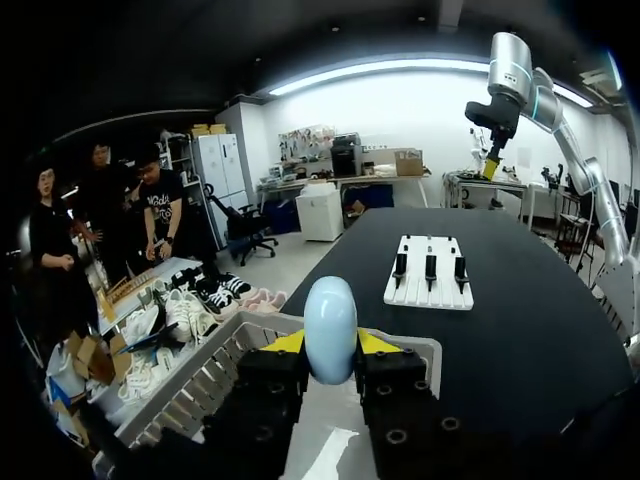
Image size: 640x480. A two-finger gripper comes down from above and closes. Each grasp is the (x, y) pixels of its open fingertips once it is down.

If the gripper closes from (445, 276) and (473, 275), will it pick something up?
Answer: Yes

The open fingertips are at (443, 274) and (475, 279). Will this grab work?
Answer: Yes

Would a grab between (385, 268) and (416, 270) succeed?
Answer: Yes

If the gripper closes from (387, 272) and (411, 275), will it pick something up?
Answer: Yes

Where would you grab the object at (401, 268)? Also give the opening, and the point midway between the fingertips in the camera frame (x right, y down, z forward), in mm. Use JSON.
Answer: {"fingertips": [[388, 272], [410, 275]], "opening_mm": 43, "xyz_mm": [124, 43, 392]}

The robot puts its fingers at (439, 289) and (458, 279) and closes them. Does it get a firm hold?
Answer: No

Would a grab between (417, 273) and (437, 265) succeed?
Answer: Yes

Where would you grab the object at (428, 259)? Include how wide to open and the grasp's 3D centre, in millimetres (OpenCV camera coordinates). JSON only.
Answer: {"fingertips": [[413, 273], [446, 273]], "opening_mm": 67, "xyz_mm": [184, 41, 377]}

